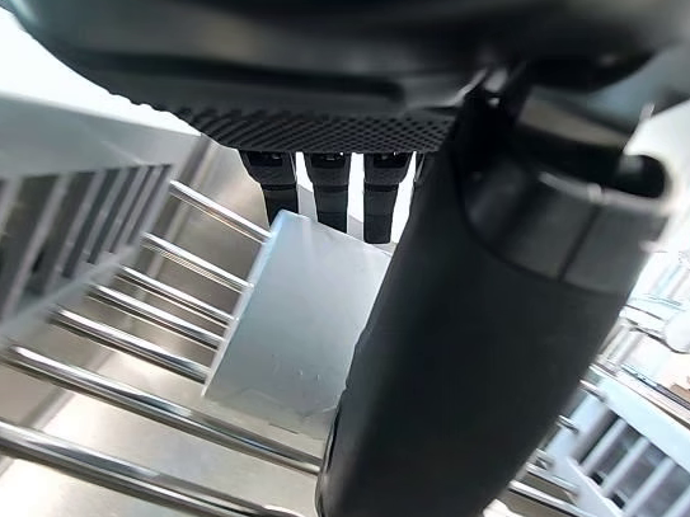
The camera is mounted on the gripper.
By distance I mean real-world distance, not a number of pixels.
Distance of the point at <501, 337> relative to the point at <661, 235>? 2.3 cm
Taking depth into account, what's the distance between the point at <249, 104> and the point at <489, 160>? 3.3 cm
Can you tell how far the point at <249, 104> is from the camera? 5.3 cm
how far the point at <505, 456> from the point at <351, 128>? 6.2 cm
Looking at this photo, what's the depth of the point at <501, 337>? 5.0 cm
